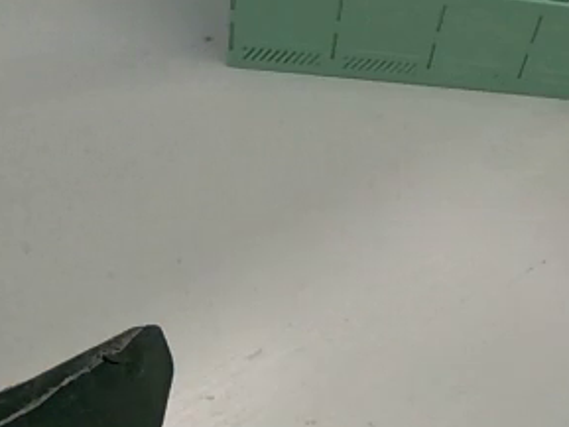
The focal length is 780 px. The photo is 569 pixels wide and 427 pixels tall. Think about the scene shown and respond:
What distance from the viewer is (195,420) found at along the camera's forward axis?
0.419 meters

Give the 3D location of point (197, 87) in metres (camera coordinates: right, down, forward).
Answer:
(-0.063, -0.095, 0.609)

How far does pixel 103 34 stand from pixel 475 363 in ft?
1.270

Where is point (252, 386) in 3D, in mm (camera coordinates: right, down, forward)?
(-17, 97, 436)

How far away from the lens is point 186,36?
652mm

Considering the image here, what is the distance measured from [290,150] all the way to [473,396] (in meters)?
0.229

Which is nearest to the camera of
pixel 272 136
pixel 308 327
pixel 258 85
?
pixel 308 327

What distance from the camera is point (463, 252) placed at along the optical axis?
1.705 feet

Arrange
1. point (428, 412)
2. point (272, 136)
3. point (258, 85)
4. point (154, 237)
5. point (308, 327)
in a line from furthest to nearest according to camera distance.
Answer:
point (258, 85) → point (272, 136) → point (154, 237) → point (308, 327) → point (428, 412)

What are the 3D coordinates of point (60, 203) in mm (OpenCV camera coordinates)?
(-139, -5, 515)

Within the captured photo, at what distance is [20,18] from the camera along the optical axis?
64.0cm

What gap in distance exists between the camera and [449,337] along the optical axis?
1.540ft

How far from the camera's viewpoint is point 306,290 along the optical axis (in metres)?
0.486

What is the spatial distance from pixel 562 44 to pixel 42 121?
0.402 m

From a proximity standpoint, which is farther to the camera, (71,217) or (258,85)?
(258,85)

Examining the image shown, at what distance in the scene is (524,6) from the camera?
1.946 ft

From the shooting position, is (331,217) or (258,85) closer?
(331,217)

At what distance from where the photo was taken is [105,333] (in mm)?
453

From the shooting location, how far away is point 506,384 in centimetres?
44.8

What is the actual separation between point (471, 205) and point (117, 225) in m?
0.244

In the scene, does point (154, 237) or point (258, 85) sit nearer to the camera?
point (154, 237)

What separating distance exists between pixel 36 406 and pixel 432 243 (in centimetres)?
43.9

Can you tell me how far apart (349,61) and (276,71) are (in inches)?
2.33
